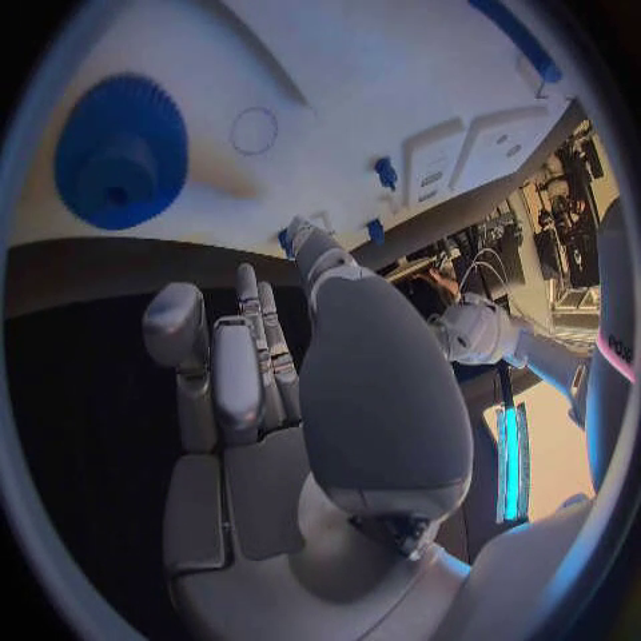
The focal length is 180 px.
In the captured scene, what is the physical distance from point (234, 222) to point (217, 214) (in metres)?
0.018

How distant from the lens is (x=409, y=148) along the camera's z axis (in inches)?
4.16

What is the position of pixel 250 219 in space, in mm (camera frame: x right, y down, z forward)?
(-51, -64, 129)

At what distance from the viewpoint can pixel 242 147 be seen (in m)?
0.071

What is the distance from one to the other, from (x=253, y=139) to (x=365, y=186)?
0.110 meters

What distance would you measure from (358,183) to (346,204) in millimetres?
29

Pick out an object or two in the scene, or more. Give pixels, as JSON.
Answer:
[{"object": "blue gear", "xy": [120, 151]}]

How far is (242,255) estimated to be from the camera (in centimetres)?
17.6

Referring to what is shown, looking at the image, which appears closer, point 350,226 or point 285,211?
point 285,211

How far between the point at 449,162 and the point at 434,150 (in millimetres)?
40

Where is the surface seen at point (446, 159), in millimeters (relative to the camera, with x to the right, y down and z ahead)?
(125, -123, 118)

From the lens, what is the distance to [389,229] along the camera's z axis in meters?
0.273

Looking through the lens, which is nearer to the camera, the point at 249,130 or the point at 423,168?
the point at 249,130

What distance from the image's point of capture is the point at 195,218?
0.320 feet

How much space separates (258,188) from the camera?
104mm

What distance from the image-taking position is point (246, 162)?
8.1 centimetres

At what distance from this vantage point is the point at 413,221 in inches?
10.65

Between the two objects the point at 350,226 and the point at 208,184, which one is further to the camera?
the point at 350,226
